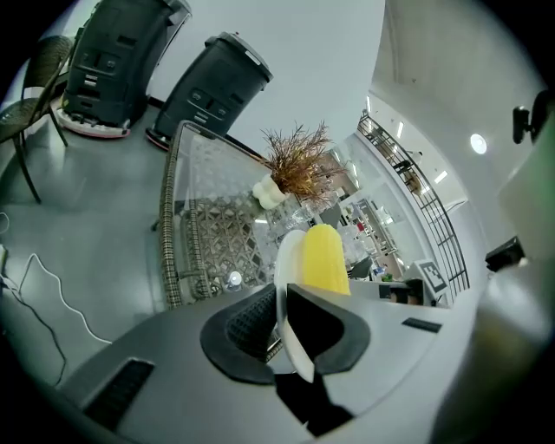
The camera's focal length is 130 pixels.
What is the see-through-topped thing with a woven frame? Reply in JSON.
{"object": "table"}
Is the spot at (167, 200) nearer the camera than the spot @ (291, 261) is? Reply YES or NO.
NO
From where this photo was taken, how far away is the spot at (259, 125)? Use m.
~1.675 metres
Compute the norm of the vector from the spot @ (324, 257) to the spot @ (291, 261). Use m.
~0.036 metres
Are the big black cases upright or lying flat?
The big black cases are standing upright.
In this image, is the spot @ (324, 257) over 0.09 metres away from the camera? Reply YES or NO.
YES
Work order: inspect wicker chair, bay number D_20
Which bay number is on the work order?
The bay number is D_20.
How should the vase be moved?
Slowly, keeping it upright
